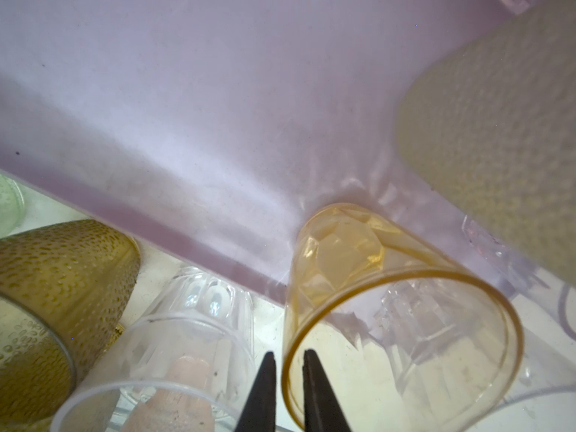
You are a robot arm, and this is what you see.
Prompt: What horizontal-and-vertical displacement aligns the gripper with the frosted tumbler located at (38, 290)? Roughly is fine.
Response: Move 9 cm left and 2 cm up.

